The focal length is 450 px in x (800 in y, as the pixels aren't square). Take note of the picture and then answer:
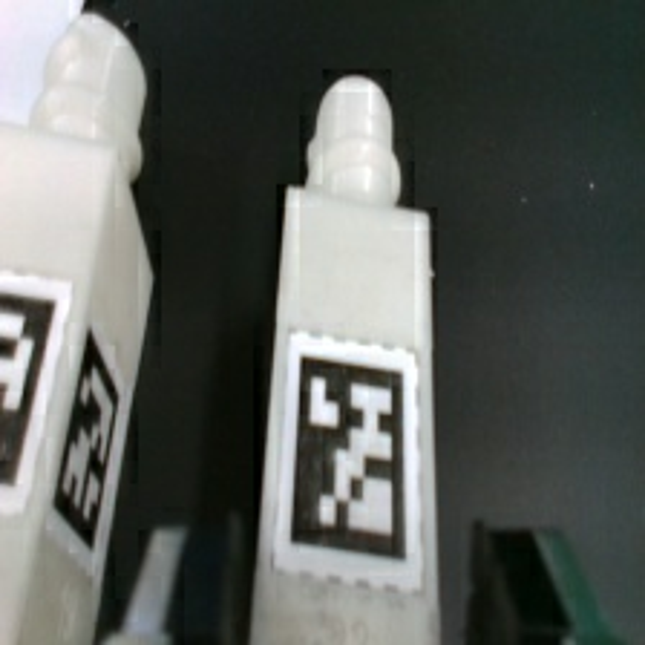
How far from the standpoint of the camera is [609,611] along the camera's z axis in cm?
10.7

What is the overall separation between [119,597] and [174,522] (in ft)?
0.04

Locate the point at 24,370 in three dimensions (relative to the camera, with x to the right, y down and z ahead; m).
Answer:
(-0.052, 0.005, 0.079)

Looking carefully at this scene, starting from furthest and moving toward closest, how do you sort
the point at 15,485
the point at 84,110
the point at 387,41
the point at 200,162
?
the point at 387,41 > the point at 200,162 > the point at 84,110 > the point at 15,485

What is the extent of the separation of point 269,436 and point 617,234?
0.12 meters

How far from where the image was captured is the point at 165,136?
132mm

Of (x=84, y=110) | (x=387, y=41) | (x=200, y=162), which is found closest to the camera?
(x=84, y=110)

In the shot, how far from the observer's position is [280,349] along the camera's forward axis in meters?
0.09

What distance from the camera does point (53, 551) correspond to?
0.257 feet

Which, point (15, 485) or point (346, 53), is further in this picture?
point (346, 53)

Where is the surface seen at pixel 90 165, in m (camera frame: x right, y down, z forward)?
(-0.047, -0.017, 0.091)

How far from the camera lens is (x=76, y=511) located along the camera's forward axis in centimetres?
8.6

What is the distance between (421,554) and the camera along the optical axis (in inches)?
3.01

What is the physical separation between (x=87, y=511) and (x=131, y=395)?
21 mm

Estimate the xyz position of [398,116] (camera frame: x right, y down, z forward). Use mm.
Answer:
(23, -36, 143)

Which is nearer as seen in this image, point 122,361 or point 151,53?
point 122,361

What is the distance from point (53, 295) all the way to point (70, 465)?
0.02 meters

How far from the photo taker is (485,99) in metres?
0.15

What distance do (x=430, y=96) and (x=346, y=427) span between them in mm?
88

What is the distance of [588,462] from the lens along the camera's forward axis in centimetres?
11.7

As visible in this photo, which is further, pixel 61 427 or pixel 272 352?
pixel 272 352

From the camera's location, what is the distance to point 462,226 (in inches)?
5.26
